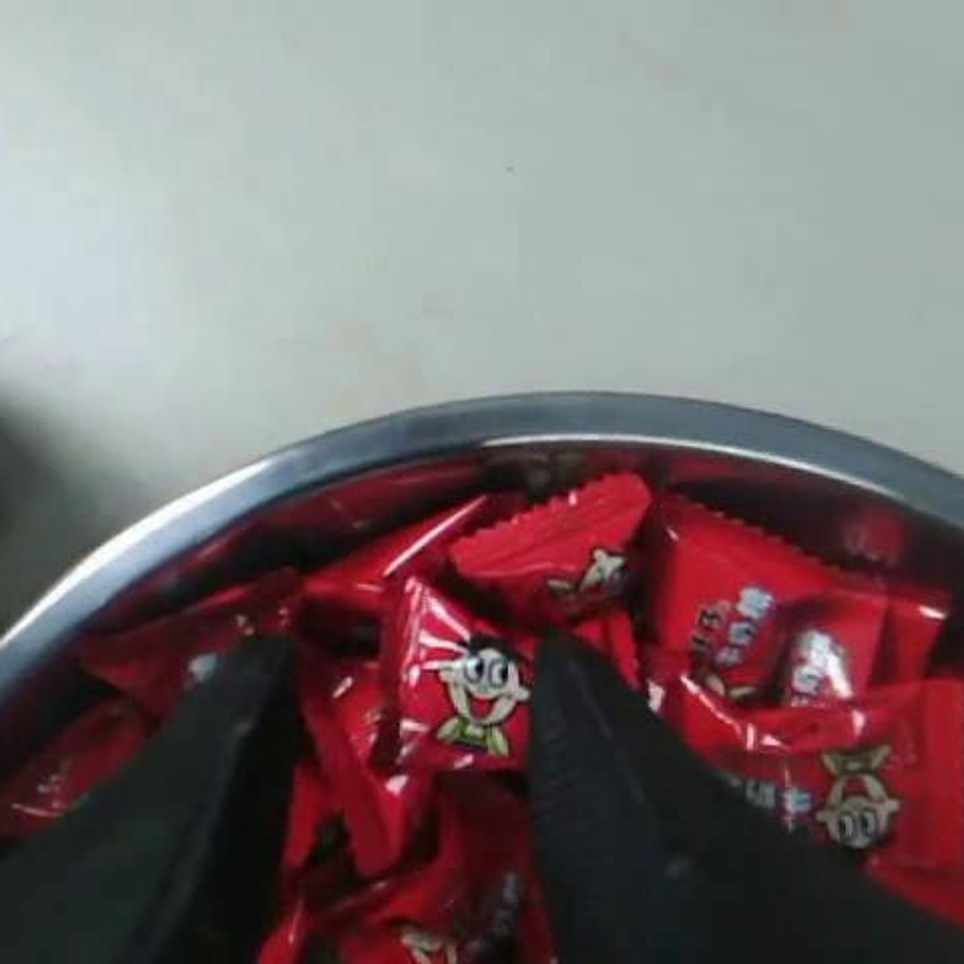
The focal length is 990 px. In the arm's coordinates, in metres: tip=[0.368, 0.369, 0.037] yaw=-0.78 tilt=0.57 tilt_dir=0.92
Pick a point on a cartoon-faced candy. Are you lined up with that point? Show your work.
Cartoon-faced candy: pixel (476, 683)
Going straight down, the gripper lands at: (423, 694)
Error right in the image ≈ 0.007 m
Error up in the image ≈ 0.001 m
Image right, in the arm's axes = (cos(yaw), sin(yaw)) = (cos(-0.78), sin(-0.78)) = (0.711, -0.703)
Image up, in the arm's axes = (-sin(yaw), cos(yaw)) = (0.703, 0.711)
Move = error right * image right + error up * image up = 0.007 * (0.711, -0.703) + 0.001 * (0.703, 0.711) = (0.006, -0.004) m
Target = tip + move = (0.368, 0.369) + (0.006, -0.004) = (0.374, 0.365) m
Distance to move = sqrt(0.006^2 + (-0.004)^2) = 0.007 m
Lined up (within 0.02 m)? 0.007 < 0.02, so yes
